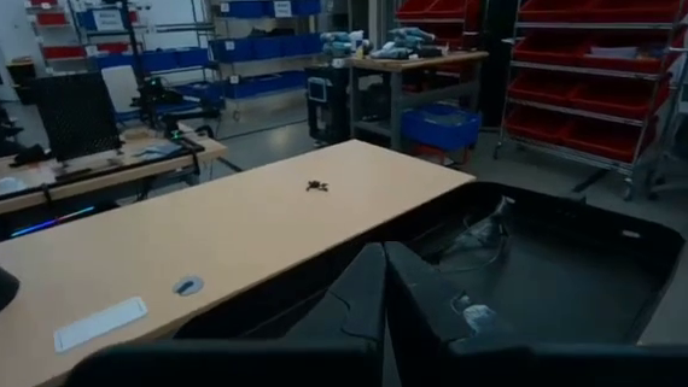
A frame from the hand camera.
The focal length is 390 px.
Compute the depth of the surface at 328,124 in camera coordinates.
About 398 centimetres.
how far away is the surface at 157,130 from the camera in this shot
Approximately 250 centimetres.
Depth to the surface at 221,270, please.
About 107 centimetres.
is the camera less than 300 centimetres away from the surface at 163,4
No
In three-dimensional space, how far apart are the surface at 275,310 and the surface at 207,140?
Somewhere around 213 centimetres.
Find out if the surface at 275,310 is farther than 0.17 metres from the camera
Yes
